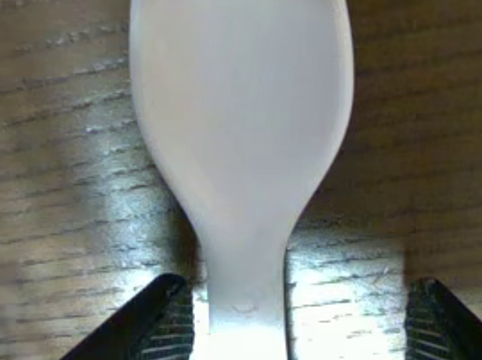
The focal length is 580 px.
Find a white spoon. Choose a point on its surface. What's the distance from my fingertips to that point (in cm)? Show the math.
Where the fingertips would meet: pixel (295, 322), depth ~ 9.5 cm
White spoon: pixel (240, 16), depth ~ 8.8 cm
Ahead = object depth - fingertip depth = 8.8 - 9.5 = -0.7 cm
Right of the fingertips ~ -0.8 cm
Down from the fingertips ~ -4.9 cm
Distance = sqrt(ahead**2 + right**2 + down**2) = sqrt((-0.7)**2 + (-0.8)**2 + (-4.9)**2) = 5.0 cm
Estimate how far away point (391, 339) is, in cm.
10.5
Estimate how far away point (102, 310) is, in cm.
10.6
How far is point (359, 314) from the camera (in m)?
0.10
